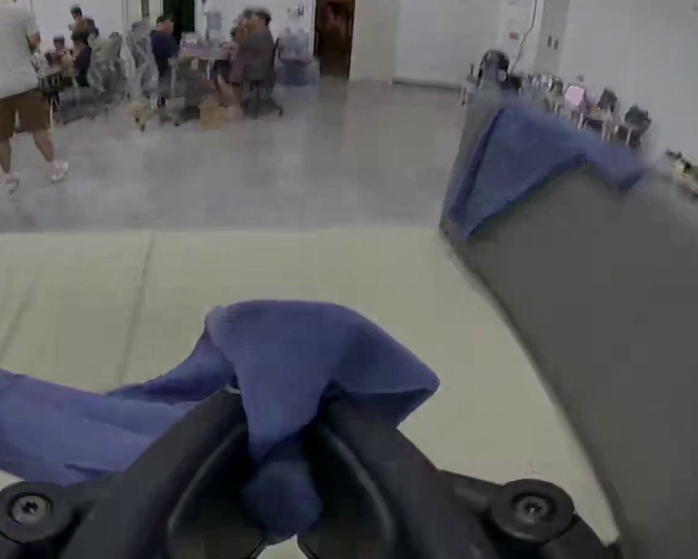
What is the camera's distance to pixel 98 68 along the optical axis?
3.024 metres

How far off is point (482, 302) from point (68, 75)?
4.920 meters

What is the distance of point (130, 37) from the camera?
2350 millimetres

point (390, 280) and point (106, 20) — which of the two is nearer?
point (390, 280)

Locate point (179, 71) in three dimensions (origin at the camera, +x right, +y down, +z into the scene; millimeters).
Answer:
(-1710, -2150, 2848)

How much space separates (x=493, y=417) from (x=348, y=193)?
201.9 centimetres

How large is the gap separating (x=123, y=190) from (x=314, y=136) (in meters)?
1.969

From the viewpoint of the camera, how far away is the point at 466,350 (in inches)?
31.19

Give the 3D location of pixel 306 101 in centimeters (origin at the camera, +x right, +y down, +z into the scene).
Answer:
(-54.1, -251.8, 445.6)

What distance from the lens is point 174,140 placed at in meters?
2.852

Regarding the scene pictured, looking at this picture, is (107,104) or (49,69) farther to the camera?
(107,104)

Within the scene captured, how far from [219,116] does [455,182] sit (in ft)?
10.394

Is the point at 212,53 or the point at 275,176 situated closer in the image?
the point at 275,176

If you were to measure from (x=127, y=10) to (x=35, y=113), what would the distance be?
4.452m

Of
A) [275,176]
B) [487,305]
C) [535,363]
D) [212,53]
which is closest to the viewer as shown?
[535,363]

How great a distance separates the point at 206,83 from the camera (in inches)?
125.31

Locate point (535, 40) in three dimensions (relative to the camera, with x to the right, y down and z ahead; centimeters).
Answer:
(390.4, -431.7, 509.2)

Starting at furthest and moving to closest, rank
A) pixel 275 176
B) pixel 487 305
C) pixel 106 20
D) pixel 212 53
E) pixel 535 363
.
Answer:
pixel 106 20 > pixel 212 53 > pixel 275 176 > pixel 487 305 > pixel 535 363

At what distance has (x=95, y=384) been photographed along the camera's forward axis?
0.552 m

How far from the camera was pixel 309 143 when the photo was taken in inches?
123.07

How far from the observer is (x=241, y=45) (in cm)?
303.2

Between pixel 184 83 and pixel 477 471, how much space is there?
3.943m

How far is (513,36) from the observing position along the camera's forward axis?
558.0 centimetres
